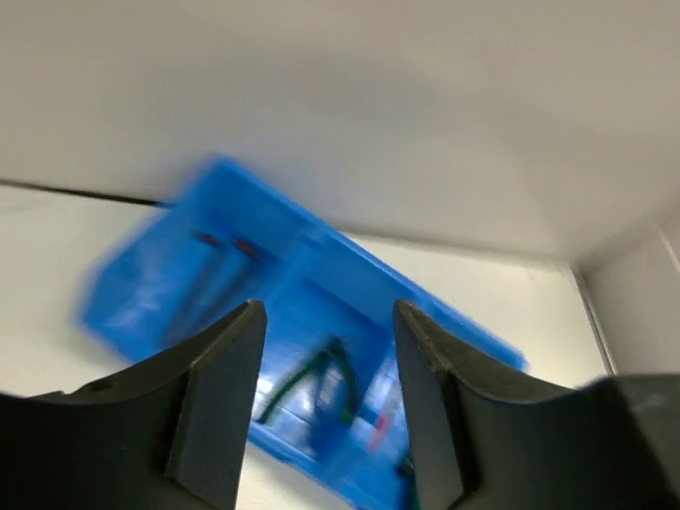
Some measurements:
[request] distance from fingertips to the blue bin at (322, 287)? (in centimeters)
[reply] 43.3 centimeters
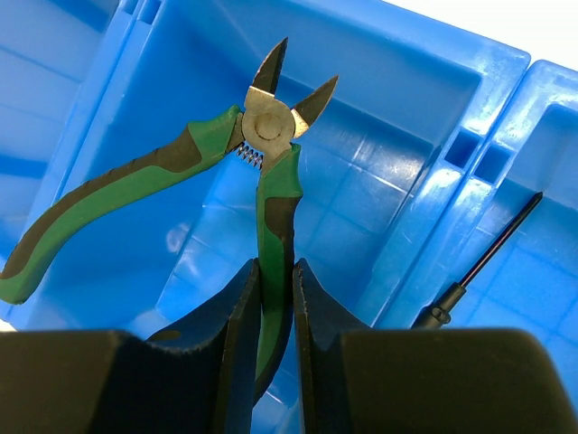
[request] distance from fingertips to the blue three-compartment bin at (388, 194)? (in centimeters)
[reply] 11.2 centimeters
